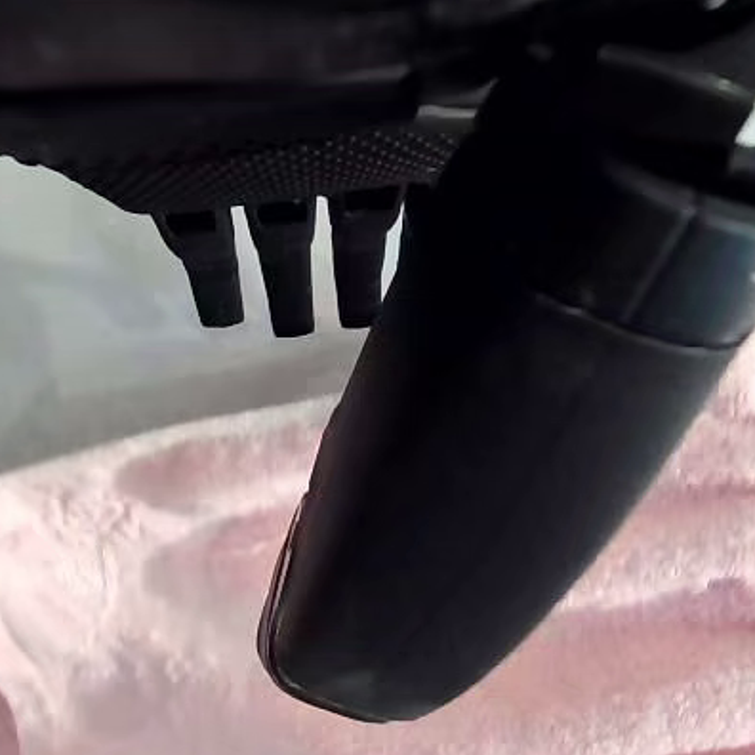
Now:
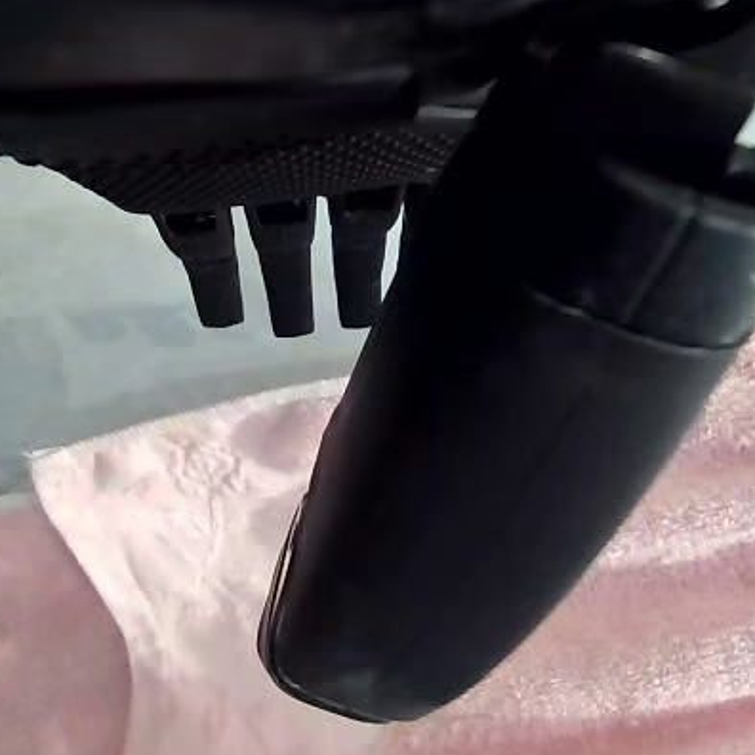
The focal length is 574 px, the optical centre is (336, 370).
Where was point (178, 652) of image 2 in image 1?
[71, 719]
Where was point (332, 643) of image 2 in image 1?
on the gripper
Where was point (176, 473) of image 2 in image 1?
[54, 524]
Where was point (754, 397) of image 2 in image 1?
[705, 434]
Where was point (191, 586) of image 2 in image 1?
[83, 645]
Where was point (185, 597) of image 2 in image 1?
[77, 658]
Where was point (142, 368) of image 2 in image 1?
[20, 381]
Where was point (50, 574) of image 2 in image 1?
out of view
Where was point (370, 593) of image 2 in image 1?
on the gripper
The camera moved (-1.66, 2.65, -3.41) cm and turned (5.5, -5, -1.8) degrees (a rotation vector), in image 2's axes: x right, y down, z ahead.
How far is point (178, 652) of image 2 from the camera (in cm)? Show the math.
Same point in image 1: (71, 719)
Lens distortion: small
Without the rotation = (71, 719) rotated by (-5.5, 5, 1.8) degrees = (103, 776)
Shift in y = 776 - 652 = 124 px
Pixels from centre = 776 - 370 = 406 px
Depth = (focal length * move down - pixels from centre * move ahead) / shift = (574 * 2.65 - 406 * (-3.41)) / 124 = (1521.1 - (-1384.46)) / 124 = 2905.56 / 124 = 23.4 cm
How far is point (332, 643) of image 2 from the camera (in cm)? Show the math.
Same point in image 1: it moves with the camera, so can't triangulate
Depth by eye ≈ 7.0 cm
